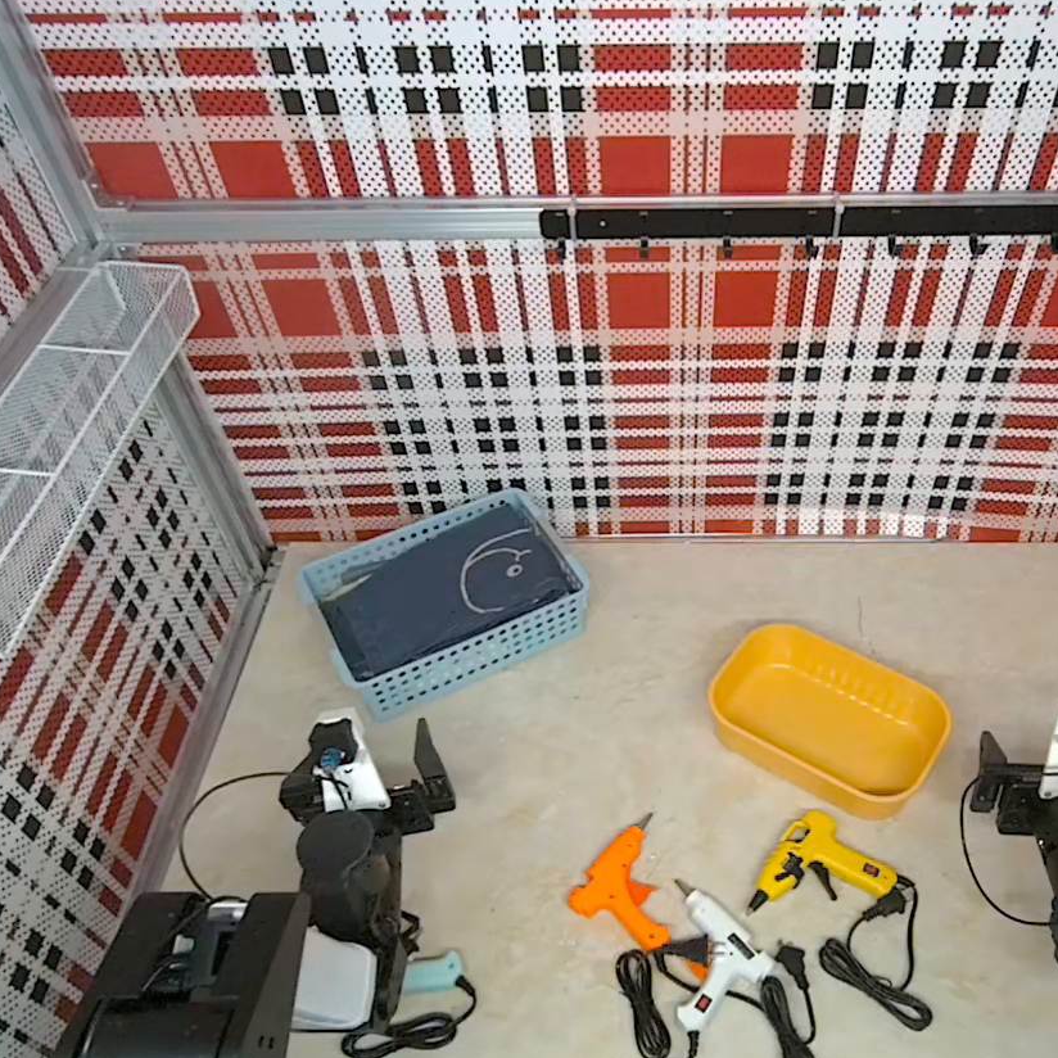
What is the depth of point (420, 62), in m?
0.822
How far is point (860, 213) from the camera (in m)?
0.893
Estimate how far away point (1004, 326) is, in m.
1.046
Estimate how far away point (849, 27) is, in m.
0.806
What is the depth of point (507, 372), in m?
1.087
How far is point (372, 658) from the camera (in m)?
1.042
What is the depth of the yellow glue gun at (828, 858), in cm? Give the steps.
True size ≈ 9.3 cm
Opposite edges: (825, 812), (832, 904)
Size in pixels = √((832 - 825)² + (904 - 812)²) = 92 px
Focal length ≈ 940 px
Depth = focal length × true size / size in pixels = 940 × 9.3 / 92 = 95.0 cm
